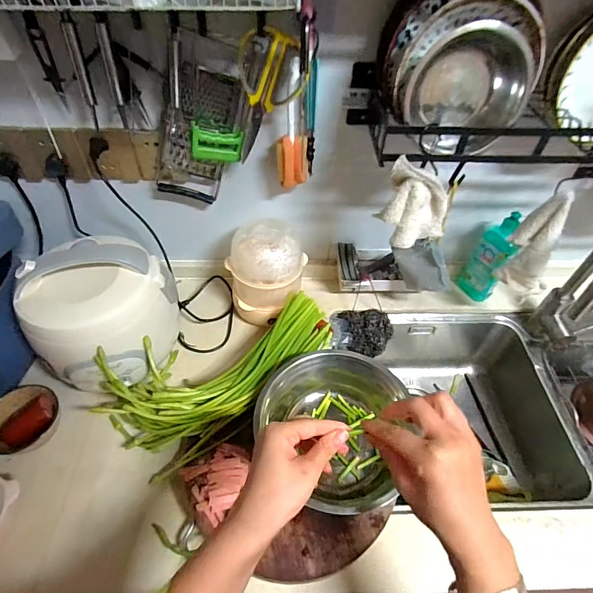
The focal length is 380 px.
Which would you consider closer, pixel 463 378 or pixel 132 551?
pixel 132 551

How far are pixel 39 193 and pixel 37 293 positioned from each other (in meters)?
0.243

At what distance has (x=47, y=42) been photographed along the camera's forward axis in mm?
493

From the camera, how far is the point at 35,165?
2.160 ft

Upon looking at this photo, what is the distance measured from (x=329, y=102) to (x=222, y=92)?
0.165 metres

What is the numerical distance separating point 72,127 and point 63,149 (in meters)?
0.047

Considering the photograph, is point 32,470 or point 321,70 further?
point 32,470

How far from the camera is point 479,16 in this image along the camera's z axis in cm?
43.3

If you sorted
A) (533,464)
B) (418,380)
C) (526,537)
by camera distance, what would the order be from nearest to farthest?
(526,537) → (533,464) → (418,380)

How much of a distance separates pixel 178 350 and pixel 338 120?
1.638 ft

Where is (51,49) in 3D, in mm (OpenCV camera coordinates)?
(-325, -329, 499)

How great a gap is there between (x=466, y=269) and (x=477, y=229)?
90 millimetres

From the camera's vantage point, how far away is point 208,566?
12.28 inches

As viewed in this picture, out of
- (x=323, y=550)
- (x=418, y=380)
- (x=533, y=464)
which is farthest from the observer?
(x=418, y=380)

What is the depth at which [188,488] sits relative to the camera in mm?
542

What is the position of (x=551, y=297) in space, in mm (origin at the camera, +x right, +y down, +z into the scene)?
(508, 3, 747)

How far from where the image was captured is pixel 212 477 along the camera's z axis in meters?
0.542

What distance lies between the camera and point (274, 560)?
19.38 inches

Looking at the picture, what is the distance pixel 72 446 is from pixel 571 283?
932 millimetres

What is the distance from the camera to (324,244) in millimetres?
818

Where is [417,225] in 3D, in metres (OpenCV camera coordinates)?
(0.176, -0.103, 0.545)

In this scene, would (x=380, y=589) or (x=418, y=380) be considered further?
(x=418, y=380)

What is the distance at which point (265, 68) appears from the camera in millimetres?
516
